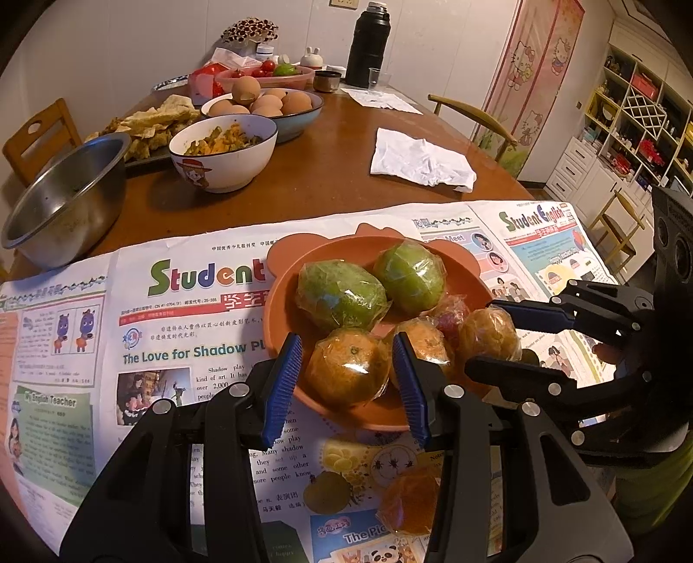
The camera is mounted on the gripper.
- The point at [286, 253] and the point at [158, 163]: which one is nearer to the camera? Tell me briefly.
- It looks like the point at [286, 253] is nearer.
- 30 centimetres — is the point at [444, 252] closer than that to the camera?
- Yep.
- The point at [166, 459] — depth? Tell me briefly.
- Looks like 4.4 centimetres.
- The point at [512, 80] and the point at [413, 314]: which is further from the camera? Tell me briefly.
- The point at [512, 80].
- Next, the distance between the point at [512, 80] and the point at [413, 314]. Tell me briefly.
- They're about 189.5 centimetres apart.
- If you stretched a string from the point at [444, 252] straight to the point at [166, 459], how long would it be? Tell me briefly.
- It comes to 20.4 centimetres.
